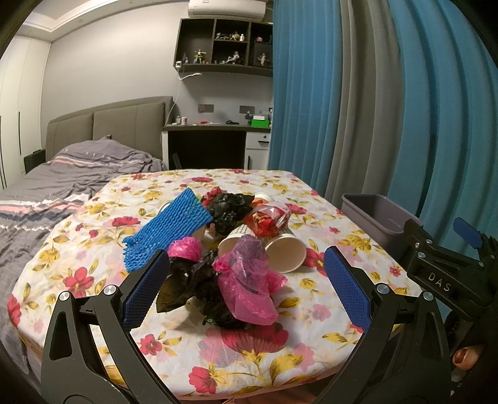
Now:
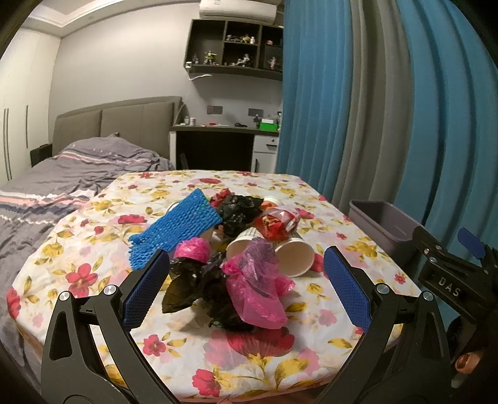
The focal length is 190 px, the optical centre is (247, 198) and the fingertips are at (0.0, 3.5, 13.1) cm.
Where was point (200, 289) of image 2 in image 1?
[192, 288]
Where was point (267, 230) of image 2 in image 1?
[257, 226]
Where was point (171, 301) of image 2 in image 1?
[165, 300]
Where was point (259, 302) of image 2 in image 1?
[249, 299]
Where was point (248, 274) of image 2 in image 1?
[237, 271]
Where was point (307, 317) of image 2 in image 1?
[300, 312]
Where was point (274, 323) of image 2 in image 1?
[265, 319]
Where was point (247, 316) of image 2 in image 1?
[239, 313]
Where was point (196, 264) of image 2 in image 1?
[187, 264]
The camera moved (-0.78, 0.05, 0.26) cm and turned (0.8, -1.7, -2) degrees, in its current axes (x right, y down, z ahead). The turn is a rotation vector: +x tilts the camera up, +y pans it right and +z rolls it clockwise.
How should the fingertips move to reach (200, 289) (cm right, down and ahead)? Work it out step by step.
Same point in image 1: (192, 288)
Lens distortion: too large to triangulate
Estimated depth ≈ 18.2 cm
Right of the camera ≈ -5.0 cm
Down from the camera ≈ 9.8 cm
From the fingertips = (right, down, depth) − fingertips = (-5.0, 9.8, 18.2) − (0.0, 3.5, 13.1) = (-5.0, 6.3, 5.1) cm
Between the fingers? no
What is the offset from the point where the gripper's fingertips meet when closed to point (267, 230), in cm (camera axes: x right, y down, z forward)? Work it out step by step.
Same point in image 1: (257, 226)
Lens distortion: small
Without the rotation = (257, 226) rotated by (-0.8, 1.7, 2) degrees = (262, 229)
Parallax in x = 262 − 267 = -5 px, too small to triangulate
Estimated depth ≈ 28.3 cm
Right of the camera = (x − centre x) × depth / focal length = (267 − 247) × 28.3 / 190 = 3.0 cm
Down from the camera = (y − centre y) × depth / focal length = (230 − 198) × 28.3 / 190 = 4.8 cm
From the fingertips = (right, down, depth) − fingertips = (3.0, 4.8, 28.3) − (0.0, 3.5, 13.1) = (3.0, 1.3, 15.2) cm
Between the fingers? no
